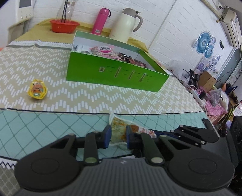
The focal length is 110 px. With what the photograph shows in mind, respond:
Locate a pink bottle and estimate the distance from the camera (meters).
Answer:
[100,21], 0.551 meters

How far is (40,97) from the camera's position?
0.149 metres

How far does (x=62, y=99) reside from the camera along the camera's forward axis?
182 millimetres

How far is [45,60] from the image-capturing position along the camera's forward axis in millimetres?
236

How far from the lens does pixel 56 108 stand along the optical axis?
0.164m

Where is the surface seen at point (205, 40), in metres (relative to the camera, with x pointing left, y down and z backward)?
(-0.991, -0.730, -0.973)

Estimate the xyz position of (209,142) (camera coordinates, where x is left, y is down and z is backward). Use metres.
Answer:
(-0.148, 0.074, -0.145)

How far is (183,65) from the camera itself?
105.2 centimetres

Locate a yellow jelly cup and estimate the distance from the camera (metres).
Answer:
(38,89), 0.149 metres

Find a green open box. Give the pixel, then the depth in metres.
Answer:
[116, 75], 0.257 metres

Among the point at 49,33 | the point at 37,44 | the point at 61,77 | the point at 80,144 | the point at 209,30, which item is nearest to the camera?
the point at 80,144

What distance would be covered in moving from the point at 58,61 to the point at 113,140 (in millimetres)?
251

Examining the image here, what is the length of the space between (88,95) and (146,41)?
0.813 metres

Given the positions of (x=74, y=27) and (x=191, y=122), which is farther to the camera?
(x=74, y=27)

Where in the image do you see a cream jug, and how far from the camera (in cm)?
(125, 25), 58.7 cm

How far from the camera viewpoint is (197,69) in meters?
1.310

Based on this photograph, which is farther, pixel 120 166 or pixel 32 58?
pixel 32 58

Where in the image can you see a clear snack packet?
(118, 128)

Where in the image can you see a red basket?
(64,25)

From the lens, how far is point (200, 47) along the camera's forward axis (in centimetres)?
103.7

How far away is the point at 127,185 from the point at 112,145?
0.420 feet

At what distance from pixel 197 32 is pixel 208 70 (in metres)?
0.846

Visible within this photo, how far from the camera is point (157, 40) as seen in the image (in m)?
0.841
